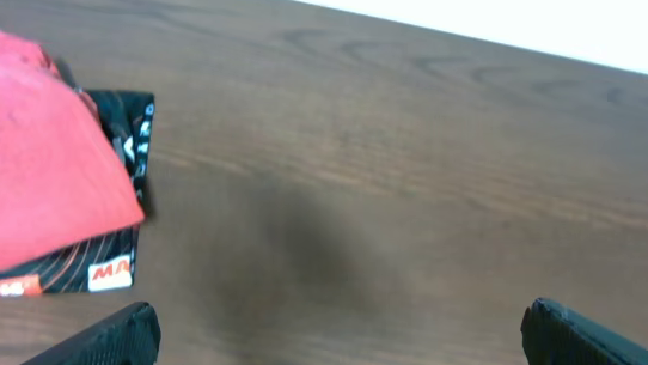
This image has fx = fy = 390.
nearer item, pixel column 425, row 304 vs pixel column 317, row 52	Pixel column 425, row 304.
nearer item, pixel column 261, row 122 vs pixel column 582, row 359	Pixel column 582, row 359.
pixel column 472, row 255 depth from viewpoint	404 millimetres.
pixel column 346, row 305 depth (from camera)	355 millimetres.
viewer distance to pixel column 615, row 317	386 millimetres.
